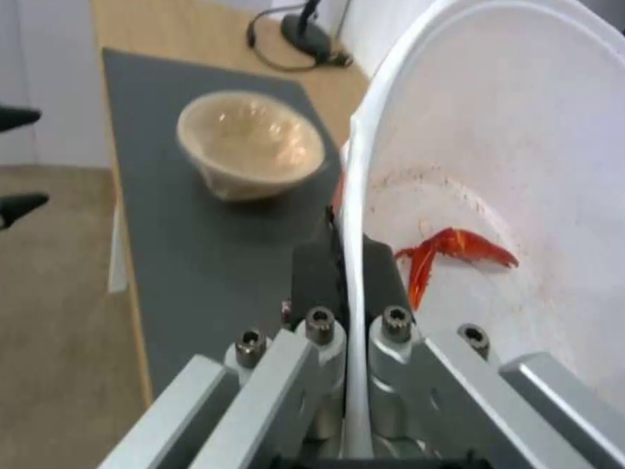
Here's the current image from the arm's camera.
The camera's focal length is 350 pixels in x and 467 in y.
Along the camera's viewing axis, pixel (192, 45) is 0.72 m out.
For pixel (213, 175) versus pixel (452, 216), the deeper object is pixel (213, 175).
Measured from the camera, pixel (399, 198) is 0.20 m away.
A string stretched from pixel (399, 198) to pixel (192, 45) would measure 0.67 m.
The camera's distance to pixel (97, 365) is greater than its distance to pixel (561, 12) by 0.88 m.
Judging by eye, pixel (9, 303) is 1.04 m from the camera.
